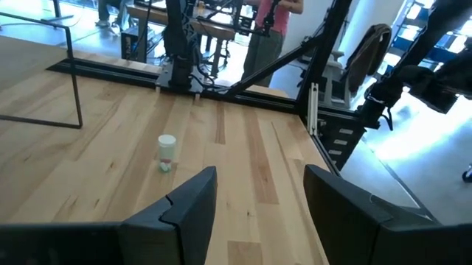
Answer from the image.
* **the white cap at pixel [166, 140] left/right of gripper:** Left
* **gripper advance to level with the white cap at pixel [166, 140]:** 10 in
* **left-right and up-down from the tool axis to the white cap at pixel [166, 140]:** 5 in left; 3 in down
